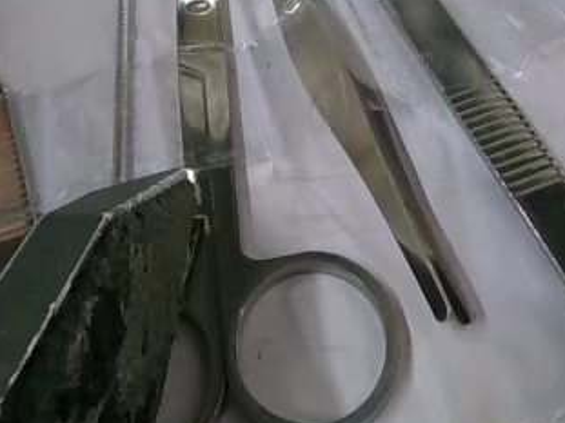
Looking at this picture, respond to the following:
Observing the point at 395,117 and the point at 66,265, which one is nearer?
the point at 66,265

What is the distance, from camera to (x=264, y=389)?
0.313 feet

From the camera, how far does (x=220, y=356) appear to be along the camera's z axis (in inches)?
3.82

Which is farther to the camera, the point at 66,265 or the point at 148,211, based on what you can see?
the point at 148,211

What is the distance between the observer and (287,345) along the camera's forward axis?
0.099 meters

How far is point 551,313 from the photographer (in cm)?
9.2

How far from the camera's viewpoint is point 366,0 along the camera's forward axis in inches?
5.28

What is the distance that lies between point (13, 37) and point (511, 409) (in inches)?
4.41

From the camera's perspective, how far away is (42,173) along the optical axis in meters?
0.121

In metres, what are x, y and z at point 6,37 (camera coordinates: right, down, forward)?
(-0.052, -0.034, 0.142)

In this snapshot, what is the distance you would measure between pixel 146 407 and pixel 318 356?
0.078 ft

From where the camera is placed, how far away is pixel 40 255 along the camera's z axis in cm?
7.3

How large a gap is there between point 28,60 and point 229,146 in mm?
45

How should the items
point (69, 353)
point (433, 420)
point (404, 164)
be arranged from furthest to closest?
point (404, 164) → point (433, 420) → point (69, 353)

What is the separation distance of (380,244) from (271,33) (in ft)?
0.165

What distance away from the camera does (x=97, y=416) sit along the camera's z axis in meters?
0.069

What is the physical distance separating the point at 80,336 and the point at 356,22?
0.085 meters

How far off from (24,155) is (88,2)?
0.039 metres

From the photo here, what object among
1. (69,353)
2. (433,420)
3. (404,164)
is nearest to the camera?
(69,353)

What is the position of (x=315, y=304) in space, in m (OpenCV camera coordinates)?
(0.005, 0.013, 0.101)

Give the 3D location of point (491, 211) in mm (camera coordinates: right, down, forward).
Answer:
(30, 0, 102)

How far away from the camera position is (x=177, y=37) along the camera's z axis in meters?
0.136

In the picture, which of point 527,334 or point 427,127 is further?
point 427,127
